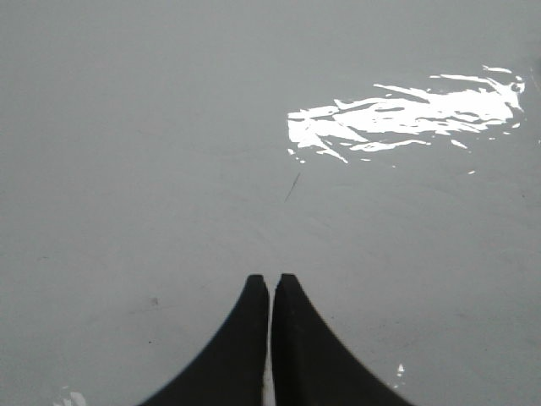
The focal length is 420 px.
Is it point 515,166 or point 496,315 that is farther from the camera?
point 515,166

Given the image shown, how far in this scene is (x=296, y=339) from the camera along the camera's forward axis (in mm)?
81

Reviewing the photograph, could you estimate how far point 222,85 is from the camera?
0.23 m

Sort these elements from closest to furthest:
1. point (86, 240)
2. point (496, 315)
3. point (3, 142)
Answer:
point (496, 315)
point (86, 240)
point (3, 142)

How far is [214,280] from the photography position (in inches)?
7.73

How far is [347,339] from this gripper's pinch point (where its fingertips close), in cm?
8.0

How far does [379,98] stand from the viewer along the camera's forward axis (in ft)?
0.75

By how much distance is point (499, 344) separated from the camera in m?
0.17

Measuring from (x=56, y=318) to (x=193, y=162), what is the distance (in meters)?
0.10

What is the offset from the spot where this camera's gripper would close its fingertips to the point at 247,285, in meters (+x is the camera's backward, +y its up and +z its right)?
(0.011, 0.008, -0.006)

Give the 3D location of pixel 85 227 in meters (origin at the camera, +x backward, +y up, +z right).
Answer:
(-0.210, -0.021, -0.093)

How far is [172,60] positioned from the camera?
0.24m

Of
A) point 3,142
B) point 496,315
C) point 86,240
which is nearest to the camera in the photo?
point 496,315

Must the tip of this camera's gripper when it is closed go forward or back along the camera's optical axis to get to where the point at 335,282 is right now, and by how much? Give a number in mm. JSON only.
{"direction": "forward", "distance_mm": 75}

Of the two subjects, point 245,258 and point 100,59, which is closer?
point 245,258

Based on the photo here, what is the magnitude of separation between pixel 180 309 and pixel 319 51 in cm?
15.9

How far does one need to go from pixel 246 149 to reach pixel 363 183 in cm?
6.3

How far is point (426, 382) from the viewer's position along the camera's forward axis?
170 millimetres

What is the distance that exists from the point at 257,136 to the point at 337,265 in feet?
0.26

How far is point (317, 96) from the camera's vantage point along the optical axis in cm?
23.0

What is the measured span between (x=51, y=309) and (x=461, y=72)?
241 mm

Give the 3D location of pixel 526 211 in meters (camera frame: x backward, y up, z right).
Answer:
(-0.200, -0.012, 0.121)

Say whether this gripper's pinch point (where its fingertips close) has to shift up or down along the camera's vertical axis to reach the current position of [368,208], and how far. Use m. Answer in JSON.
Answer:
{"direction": "up", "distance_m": 0.022}

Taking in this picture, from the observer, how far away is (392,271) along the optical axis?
19.2 centimetres

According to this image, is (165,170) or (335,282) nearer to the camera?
(335,282)

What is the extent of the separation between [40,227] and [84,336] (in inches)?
2.37

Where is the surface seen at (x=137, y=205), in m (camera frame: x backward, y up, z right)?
(-0.212, -0.010, -0.068)
